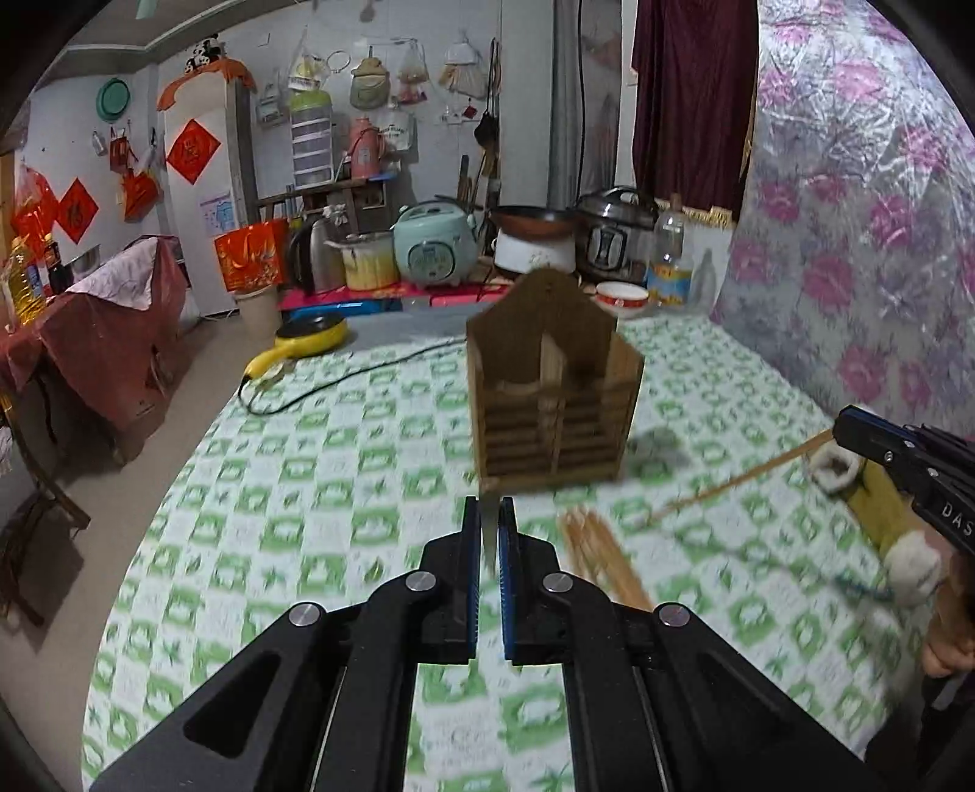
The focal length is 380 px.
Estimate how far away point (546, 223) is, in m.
0.828
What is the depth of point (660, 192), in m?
0.919
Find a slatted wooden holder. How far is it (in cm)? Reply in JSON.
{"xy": [553, 378], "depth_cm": 31.3}
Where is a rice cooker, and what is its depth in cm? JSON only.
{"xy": [434, 243], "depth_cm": 83.4}
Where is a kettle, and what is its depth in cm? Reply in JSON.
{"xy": [316, 265], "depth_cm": 92.3}
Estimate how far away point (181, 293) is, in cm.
132.6
